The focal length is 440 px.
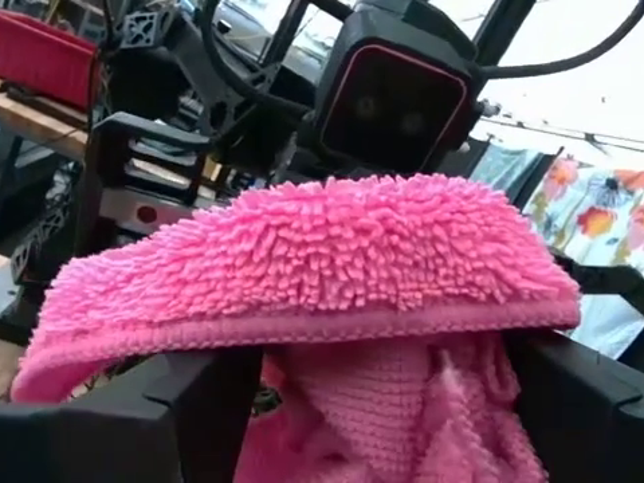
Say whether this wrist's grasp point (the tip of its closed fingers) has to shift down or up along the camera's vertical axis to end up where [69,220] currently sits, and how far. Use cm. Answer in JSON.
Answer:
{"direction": "up", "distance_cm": 4.5}

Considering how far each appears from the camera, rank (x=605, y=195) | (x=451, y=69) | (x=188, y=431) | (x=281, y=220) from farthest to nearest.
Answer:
1. (x=605, y=195)
2. (x=451, y=69)
3. (x=281, y=220)
4. (x=188, y=431)

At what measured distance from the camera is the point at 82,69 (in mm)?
1717

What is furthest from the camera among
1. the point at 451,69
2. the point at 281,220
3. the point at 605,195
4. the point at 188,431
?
the point at 605,195

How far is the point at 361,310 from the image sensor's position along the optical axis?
0.073 m

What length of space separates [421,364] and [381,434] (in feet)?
0.048

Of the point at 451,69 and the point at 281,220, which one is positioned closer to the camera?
the point at 281,220

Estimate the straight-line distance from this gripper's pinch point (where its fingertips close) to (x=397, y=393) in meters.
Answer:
0.032

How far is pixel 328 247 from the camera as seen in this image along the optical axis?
0.256 feet

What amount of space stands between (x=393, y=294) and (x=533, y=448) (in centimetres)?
3.9

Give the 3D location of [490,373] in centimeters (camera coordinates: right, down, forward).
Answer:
(3.2, 2.5, 8.2)

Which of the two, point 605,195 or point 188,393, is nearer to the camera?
point 188,393

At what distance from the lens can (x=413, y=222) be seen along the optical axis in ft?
0.266

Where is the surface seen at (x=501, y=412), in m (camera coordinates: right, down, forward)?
(0.034, 0.033, 0.081)

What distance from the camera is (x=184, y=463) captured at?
0.060 metres

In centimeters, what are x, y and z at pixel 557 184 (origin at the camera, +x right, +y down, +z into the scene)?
(135.8, -32.9, 246.5)

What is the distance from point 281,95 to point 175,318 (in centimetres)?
19.4

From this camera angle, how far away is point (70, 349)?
0.264 feet

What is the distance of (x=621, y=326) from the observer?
2.078m

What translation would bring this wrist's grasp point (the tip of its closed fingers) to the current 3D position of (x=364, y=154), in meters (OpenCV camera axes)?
(0.003, -0.052, 0.053)

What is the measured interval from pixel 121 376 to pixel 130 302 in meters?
0.019

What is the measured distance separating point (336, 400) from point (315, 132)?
0.346ft

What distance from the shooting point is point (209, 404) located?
0.227 feet

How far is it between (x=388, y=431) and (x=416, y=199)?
44mm

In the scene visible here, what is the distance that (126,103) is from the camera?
44.0 centimetres

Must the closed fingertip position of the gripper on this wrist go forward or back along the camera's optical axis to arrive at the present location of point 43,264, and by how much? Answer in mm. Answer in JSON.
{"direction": "forward", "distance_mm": 409}

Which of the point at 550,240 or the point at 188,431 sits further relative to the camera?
the point at 550,240
